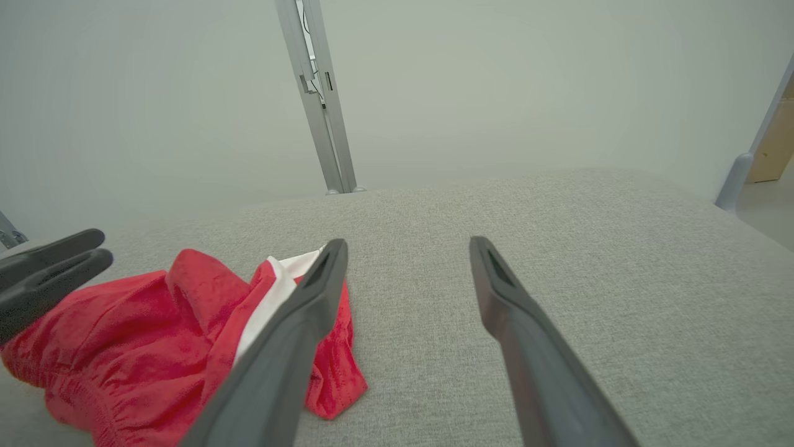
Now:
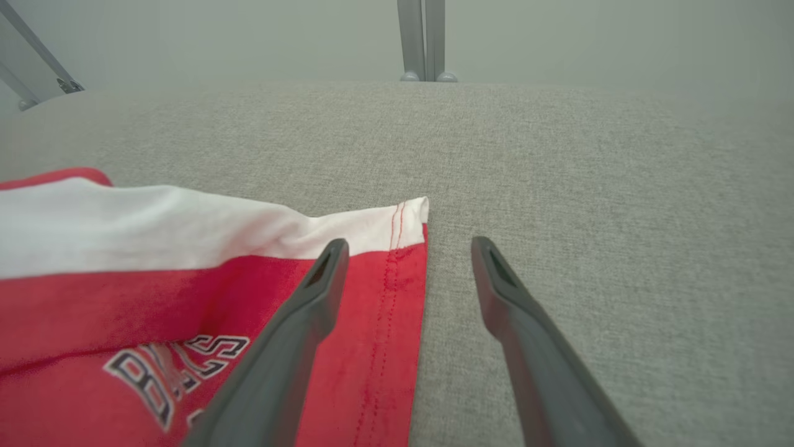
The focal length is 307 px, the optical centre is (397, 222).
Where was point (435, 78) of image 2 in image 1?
[351, 191]
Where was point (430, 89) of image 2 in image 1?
[340, 196]
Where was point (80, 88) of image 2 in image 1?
[24, 239]
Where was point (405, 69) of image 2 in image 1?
[328, 188]
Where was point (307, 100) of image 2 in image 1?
[262, 213]
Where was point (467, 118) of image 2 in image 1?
[361, 208]
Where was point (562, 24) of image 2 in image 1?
[424, 148]
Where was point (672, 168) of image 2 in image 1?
[461, 214]
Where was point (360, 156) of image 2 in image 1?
[301, 236]
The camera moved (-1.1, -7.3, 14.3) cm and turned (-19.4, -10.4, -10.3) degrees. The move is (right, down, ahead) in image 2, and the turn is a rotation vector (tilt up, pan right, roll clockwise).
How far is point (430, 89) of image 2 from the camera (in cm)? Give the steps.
Match in image 1: (340, 196)
Lens distortion: small
Without the rotation = (340, 196) rotated by (19.4, 10.4, 10.3) degrees = (410, 80)
Parallax in x = 410 - 430 = -20 px
Pixels from centre = 410 - 397 = 13 px
Depth = (focal length × move right - pixels from centre × move ahead) / parallax = (307 × (-1.1) - 13 × 14.3) / (-20) = (-337.7 - 185.9) / (-20) = -523.6 / (-20) = 26.2 cm
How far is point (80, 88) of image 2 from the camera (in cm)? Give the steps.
Match in image 1: (24, 239)
Lens distortion: too large to triangulate
Depth ≈ 82.8 cm
